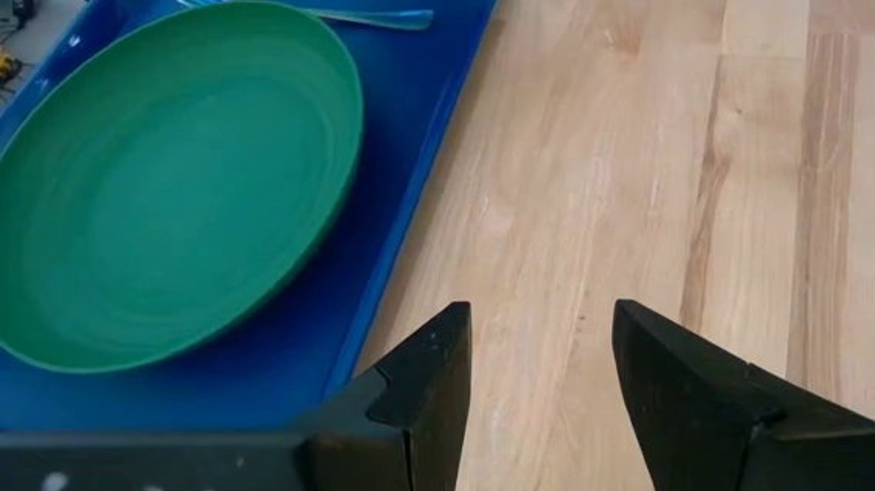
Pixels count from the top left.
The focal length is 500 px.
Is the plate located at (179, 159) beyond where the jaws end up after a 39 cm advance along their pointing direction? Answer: nope
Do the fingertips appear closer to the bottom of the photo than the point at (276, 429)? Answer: Nope.
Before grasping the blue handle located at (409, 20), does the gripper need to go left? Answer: yep
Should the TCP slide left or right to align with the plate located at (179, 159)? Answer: Relative to the end effector, the plate located at (179, 159) falls on the left.
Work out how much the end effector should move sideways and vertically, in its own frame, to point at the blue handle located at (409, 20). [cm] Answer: The alignment correction needed for the blue handle located at (409, 20) in gripper coordinates is 7.6 cm left and 8.4 cm up.
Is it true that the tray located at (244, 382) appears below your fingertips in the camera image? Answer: Yep.
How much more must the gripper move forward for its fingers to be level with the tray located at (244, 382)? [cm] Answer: Measured along the approach axis, the fingertips are short of the tray located at (244, 382) by 12.9 cm.
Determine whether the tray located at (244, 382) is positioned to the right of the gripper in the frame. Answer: nope
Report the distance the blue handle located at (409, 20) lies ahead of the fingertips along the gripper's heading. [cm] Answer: The fingertips would come level with the blue handle located at (409, 20) after a forward move of 30.1 cm.
